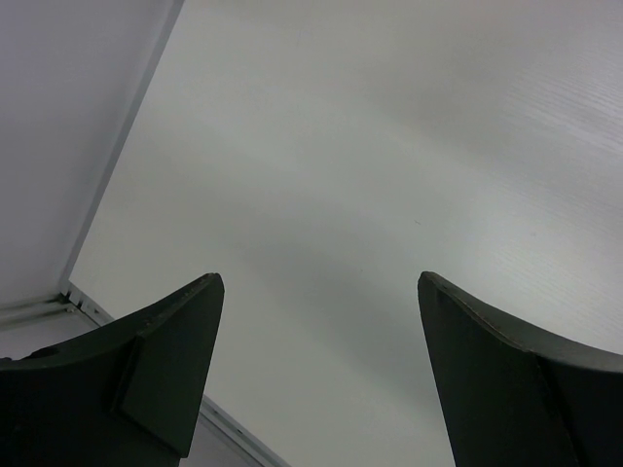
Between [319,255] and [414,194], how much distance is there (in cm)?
13.3

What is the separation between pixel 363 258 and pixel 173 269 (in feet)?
0.902

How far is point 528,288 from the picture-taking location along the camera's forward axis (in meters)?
0.392

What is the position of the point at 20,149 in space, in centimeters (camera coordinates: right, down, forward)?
(-37.3, -10.7, 47.4)

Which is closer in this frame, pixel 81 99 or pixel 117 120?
pixel 81 99

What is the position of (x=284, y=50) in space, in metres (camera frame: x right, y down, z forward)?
(-0.040, -0.232, 0.476)

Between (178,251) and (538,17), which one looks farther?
(178,251)

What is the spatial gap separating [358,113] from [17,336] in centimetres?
58.6

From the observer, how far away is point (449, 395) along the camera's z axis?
0.112m

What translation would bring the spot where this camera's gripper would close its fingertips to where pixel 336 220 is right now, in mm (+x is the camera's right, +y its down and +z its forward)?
(23, -36, 309)

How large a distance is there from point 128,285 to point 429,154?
1.529ft

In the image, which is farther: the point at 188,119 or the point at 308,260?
the point at 188,119

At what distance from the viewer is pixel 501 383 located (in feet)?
0.260

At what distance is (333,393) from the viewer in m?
0.466

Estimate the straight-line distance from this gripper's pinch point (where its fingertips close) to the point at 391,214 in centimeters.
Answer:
30.3

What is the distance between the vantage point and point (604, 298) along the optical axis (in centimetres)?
37.0

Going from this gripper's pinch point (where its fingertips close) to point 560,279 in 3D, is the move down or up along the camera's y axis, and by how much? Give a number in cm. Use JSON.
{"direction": "down", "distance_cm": 2.7}

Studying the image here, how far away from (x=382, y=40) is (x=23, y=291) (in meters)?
0.634

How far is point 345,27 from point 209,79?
19.3cm

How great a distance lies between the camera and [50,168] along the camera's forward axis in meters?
0.520

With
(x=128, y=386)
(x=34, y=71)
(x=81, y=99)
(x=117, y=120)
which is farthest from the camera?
(x=117, y=120)

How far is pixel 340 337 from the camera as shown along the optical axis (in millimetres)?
461

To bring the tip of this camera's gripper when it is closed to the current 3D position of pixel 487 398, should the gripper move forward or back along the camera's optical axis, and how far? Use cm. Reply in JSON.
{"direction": "back", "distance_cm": 6.3}

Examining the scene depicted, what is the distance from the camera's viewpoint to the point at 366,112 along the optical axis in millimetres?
444

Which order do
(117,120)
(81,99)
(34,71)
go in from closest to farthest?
(34,71) < (81,99) < (117,120)

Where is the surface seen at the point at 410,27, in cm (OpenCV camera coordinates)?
(10.6, -23.3, 42.5)

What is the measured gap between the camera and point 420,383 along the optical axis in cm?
43.1
